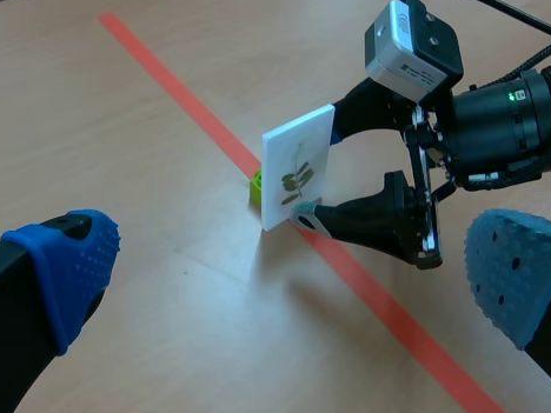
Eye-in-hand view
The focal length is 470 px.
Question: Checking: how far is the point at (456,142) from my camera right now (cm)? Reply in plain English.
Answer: The estimated depth of the point at (456,142) from the camera is 26.0 centimetres.

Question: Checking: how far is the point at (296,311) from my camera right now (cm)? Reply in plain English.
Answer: The estimated depth of the point at (296,311) from the camera is 32.2 centimetres.

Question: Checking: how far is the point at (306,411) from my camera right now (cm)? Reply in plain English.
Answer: The estimated depth of the point at (306,411) from the camera is 28.2 centimetres.

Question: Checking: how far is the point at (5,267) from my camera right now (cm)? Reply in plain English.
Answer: The estimated depth of the point at (5,267) from the camera is 7.9 centimetres.

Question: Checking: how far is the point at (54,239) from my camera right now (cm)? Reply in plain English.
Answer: The estimated depth of the point at (54,239) from the camera is 9.0 centimetres.

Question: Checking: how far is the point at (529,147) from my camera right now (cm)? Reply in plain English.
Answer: The estimated depth of the point at (529,147) from the camera is 24.9 centimetres.

